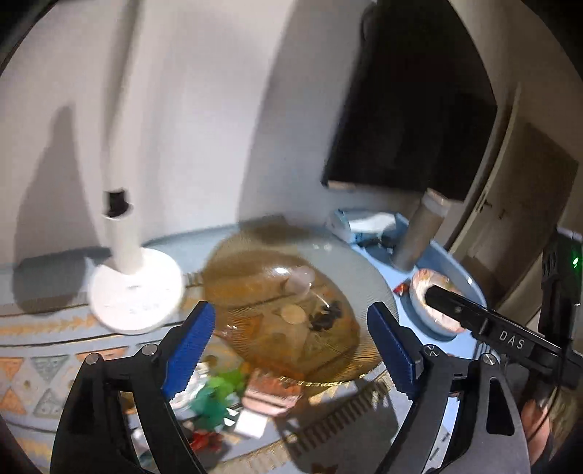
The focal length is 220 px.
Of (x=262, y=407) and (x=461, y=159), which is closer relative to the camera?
(x=262, y=407)

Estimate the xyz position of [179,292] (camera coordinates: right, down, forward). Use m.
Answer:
(-0.154, 0.069, 0.285)

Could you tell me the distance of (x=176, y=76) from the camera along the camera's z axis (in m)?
0.21

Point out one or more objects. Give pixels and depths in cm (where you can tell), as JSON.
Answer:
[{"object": "white desk lamp", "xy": [135, 284], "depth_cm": 26.6}, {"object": "pink floral bowl", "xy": [419, 296]}, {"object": "amber ribbed glass bowl", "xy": [292, 310]}]

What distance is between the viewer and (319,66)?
0.973ft

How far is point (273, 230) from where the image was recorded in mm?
371

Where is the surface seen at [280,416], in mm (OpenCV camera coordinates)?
(-9, 198, 200)

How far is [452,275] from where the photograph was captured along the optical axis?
1.471 feet

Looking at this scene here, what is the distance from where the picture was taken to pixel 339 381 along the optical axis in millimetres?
193

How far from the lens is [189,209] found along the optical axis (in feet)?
1.18

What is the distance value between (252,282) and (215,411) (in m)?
0.20

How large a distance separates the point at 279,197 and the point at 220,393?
1.194 ft

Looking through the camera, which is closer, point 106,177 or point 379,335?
point 379,335

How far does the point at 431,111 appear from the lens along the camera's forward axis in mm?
345

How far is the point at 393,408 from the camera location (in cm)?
22.3

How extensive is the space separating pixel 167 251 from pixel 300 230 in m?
0.24

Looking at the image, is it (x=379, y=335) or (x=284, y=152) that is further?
(x=284, y=152)

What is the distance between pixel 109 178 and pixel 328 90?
376 millimetres
